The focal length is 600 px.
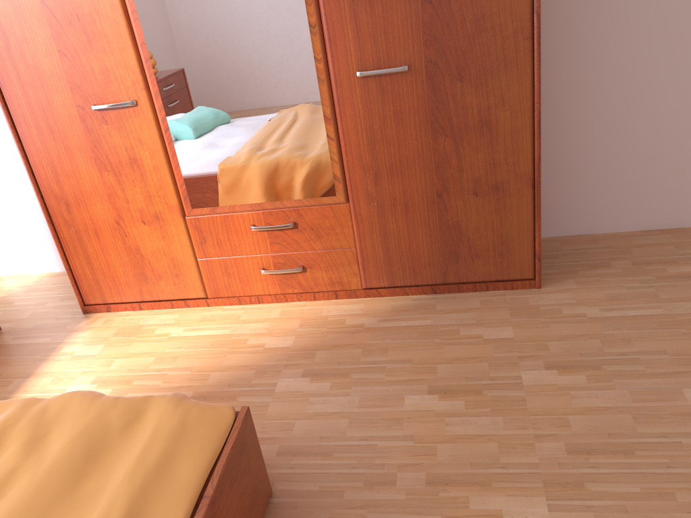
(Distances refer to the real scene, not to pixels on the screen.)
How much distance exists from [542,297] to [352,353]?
0.77 meters

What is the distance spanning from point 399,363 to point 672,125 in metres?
1.52

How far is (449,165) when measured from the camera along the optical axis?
2.19m

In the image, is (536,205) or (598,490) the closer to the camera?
(598,490)

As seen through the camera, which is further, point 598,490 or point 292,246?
point 292,246

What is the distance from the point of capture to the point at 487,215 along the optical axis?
2257 mm

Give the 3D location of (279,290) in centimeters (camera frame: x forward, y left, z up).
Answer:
(255, 28, -13)

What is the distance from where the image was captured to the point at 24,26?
85.4 inches

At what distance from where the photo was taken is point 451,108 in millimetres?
2094

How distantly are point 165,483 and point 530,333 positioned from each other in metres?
1.34

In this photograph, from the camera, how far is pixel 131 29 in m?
2.13

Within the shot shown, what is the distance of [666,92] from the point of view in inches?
94.6

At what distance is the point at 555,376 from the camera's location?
189 cm

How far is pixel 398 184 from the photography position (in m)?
2.25

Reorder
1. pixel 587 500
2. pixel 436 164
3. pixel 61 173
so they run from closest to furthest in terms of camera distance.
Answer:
pixel 587 500 → pixel 436 164 → pixel 61 173

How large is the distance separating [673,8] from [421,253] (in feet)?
4.35

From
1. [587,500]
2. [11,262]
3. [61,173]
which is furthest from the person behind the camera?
[11,262]

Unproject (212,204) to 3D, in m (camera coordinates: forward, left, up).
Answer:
(2.39, 0.53, 0.22)

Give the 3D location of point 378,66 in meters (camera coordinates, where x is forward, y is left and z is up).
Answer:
(2.06, -0.12, 0.66)

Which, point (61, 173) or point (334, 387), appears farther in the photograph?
point (61, 173)

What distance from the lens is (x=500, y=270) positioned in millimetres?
2356

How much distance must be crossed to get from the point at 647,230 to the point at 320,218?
1477mm

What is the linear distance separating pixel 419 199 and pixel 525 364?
72cm
